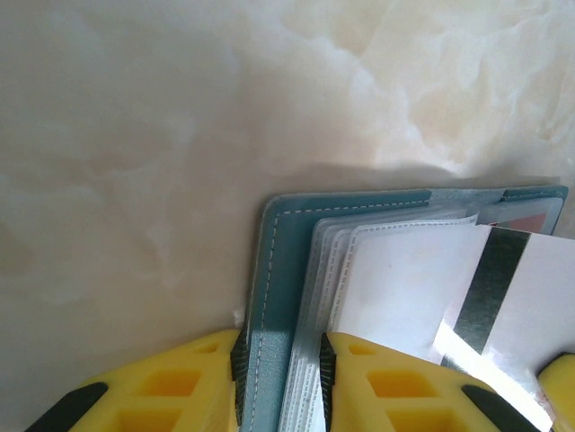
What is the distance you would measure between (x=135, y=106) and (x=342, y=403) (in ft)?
0.217

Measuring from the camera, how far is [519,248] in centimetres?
11.3

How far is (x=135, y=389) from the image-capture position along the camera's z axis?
62 mm

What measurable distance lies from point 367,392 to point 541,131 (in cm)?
13.3

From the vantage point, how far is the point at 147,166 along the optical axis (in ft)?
0.218

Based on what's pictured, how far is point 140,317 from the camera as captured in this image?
0.255 ft

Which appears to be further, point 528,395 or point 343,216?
point 528,395

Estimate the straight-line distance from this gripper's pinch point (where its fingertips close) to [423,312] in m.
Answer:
0.049

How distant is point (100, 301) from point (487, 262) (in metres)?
0.117

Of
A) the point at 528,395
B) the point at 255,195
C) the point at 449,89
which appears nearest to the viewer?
the point at 255,195

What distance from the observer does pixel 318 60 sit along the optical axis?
77 mm

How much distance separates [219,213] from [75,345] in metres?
0.040

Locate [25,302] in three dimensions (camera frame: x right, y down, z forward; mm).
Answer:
(-47, 15, 64)

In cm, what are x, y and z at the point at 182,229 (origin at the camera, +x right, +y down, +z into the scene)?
(-2.1, 0.2, 7.5)

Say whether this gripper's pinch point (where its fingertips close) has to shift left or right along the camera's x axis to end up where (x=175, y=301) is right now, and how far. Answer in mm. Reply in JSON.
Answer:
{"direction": "left", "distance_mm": 25}

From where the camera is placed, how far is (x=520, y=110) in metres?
0.125

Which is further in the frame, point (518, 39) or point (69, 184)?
point (518, 39)

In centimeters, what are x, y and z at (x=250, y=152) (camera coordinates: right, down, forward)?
(-0.7, -1.4, 7.7)

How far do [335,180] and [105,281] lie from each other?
58 millimetres

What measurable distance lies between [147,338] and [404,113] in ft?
0.284

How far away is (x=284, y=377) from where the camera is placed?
3.87 inches

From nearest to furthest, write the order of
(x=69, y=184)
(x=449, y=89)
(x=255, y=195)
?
(x=69, y=184) < (x=255, y=195) < (x=449, y=89)

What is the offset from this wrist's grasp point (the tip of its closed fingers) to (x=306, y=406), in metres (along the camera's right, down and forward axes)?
(0.006, 0.019, 0.005)

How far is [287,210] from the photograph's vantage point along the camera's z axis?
8.3 centimetres

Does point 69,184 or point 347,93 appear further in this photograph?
point 347,93

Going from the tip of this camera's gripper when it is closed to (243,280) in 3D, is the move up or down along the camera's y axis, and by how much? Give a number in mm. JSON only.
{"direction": "up", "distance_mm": 19}

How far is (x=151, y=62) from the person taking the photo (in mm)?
60
